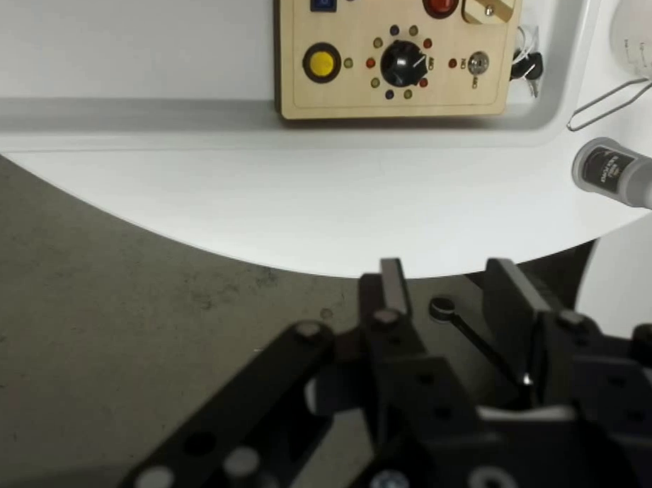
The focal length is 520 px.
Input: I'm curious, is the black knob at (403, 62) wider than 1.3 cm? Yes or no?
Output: yes
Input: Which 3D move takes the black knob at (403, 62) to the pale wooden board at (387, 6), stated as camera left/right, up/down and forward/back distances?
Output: 1.0 cm left, 2.9 cm up, 1.0 cm back
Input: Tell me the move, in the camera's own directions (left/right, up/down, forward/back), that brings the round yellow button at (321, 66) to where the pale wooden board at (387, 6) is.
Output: 3.8 cm right, 3.3 cm up, 0.6 cm back
